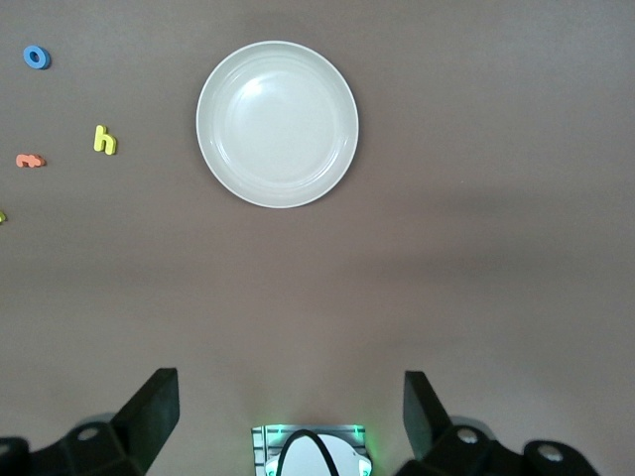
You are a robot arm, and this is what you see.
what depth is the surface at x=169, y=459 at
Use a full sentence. From the lens, the surface at x=169, y=459 is about 685 millimetres away.
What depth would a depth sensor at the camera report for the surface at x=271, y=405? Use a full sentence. In this image, the depth of the surface at x=271, y=405 is roughly 645 millimetres.
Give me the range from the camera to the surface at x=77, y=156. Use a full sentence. In this image, the depth of the surface at x=77, y=156 is roughly 502 millimetres.
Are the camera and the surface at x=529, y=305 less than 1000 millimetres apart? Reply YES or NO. YES.
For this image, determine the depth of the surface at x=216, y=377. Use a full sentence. The distance from the camera to the surface at x=216, y=377 is 625 millimetres.
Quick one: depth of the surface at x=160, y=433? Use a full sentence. As far as I can tell, the surface at x=160, y=433 is 133 millimetres from the camera.
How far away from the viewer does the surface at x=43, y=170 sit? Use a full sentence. The distance between the lens and the surface at x=43, y=170 is 508 millimetres.
